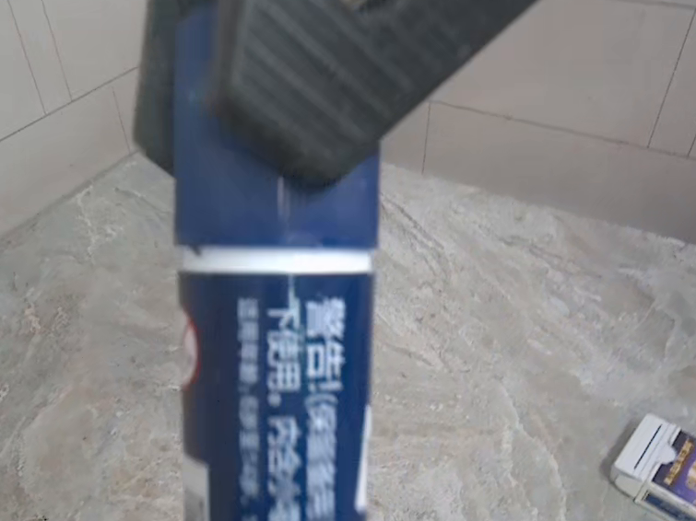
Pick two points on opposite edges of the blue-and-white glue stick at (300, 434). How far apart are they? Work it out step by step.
Actual size ≈ 2.2 cm
Endpoints: (183, 434), (367, 434)
Apparent size = 367 − 183 = 184 px
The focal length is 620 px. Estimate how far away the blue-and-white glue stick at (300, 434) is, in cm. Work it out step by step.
Distance = focal length × actual size ÷ apparent size = 620 × 2.2 ÷ 184 = 7.4 cm
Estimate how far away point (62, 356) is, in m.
0.52
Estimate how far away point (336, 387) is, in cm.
7.4
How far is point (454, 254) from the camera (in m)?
0.60
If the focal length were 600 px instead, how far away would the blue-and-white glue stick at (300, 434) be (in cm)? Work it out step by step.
Distance = focal length × actual size ÷ apparent size = 600 × 2.2 ÷ 184 = 7.2 cm
